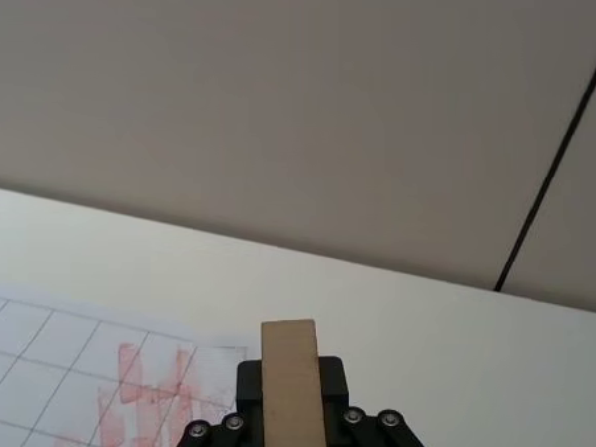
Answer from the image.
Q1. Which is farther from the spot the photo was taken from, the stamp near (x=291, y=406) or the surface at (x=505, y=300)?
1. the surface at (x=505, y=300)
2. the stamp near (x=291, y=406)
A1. 1

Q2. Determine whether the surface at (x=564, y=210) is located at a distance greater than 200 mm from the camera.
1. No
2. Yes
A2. 2

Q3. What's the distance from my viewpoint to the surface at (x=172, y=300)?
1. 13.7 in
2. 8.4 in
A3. 1

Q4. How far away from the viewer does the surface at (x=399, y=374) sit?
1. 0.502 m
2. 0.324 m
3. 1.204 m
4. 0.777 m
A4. 2

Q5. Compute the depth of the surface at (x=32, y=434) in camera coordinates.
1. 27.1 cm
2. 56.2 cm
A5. 1

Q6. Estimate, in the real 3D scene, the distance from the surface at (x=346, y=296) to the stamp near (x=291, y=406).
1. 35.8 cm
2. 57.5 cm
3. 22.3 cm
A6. 3

